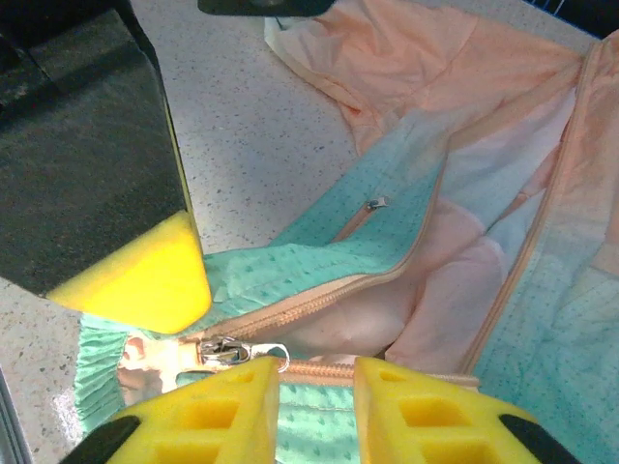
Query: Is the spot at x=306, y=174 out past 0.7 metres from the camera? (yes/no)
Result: No.
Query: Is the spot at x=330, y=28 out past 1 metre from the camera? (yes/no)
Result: No.
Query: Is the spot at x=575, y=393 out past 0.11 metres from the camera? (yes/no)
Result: Yes.
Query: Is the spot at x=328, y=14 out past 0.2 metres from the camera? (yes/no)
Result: Yes.
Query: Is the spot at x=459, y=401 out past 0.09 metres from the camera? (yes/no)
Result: No.
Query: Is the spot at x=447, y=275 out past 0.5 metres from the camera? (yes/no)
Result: No.
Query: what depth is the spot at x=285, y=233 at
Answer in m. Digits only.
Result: 0.303
